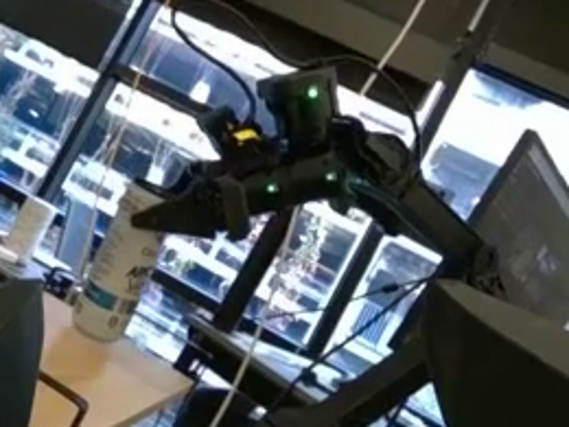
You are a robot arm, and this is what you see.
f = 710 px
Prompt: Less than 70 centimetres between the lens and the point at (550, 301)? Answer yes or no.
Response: No

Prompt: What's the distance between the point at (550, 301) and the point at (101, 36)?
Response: The distance is about 278 centimetres.

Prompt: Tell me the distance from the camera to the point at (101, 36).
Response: Estimated at 350 centimetres.

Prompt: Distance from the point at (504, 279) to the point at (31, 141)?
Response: Around 284 centimetres.

